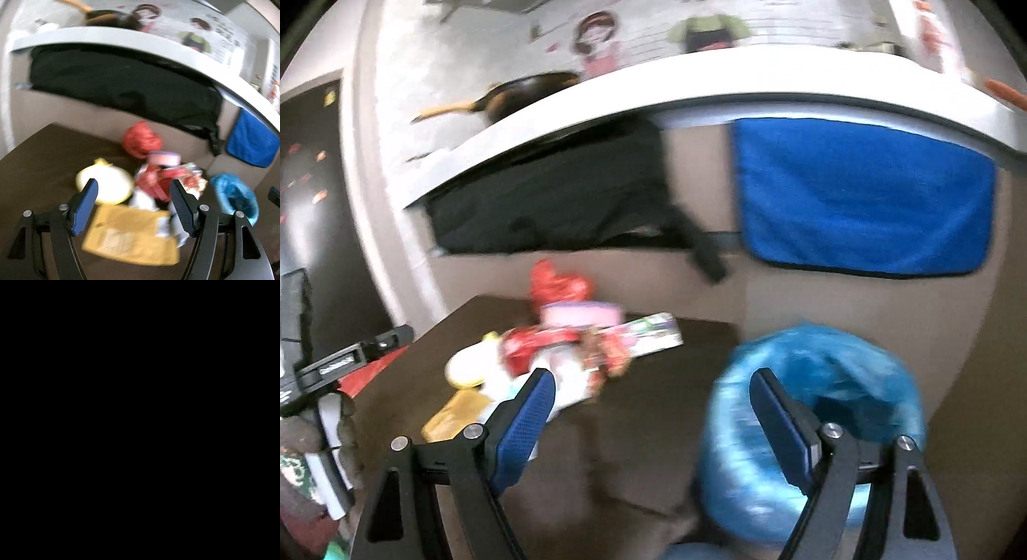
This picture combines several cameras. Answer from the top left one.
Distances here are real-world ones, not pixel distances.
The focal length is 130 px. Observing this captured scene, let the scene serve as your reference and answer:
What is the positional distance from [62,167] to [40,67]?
0.363m

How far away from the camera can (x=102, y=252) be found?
0.448ft

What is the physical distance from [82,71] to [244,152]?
616 millimetres

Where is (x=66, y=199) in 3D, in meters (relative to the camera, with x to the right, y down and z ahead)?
(-0.133, 0.106, 0.197)

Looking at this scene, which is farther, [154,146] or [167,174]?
[154,146]

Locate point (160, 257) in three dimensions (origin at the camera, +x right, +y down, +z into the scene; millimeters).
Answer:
(34, 176, 140)

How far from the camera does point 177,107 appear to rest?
14.04 inches

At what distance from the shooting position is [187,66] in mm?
298

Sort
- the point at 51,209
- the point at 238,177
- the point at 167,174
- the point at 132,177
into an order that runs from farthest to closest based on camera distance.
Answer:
the point at 238,177 > the point at 132,177 > the point at 167,174 > the point at 51,209

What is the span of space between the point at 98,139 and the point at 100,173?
170mm

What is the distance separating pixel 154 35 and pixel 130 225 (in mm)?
417

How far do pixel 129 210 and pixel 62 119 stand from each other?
384 millimetres

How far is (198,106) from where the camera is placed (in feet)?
1.145

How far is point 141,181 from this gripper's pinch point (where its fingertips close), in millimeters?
131

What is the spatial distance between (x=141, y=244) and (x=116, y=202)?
0.090 meters

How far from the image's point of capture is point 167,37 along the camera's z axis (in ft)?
2.298

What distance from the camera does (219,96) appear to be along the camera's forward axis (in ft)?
1.083

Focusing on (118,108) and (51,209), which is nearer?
(51,209)

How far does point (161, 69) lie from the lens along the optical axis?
0.319 meters

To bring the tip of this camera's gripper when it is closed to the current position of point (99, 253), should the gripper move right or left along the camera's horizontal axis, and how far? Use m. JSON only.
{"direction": "left", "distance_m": 0.050}

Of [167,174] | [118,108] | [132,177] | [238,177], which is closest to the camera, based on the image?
[167,174]

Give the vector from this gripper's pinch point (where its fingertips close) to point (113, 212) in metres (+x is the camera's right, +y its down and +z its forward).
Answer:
(-0.039, 0.085, 0.072)

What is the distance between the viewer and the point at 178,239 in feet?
0.549

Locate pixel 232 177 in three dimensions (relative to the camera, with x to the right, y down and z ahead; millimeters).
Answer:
(372, 142, 418)

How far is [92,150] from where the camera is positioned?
1.143 feet

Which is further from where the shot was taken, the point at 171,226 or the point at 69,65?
the point at 69,65

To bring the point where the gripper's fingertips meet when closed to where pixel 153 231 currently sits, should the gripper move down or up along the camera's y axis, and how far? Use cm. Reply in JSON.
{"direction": "down", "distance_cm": 10.6}
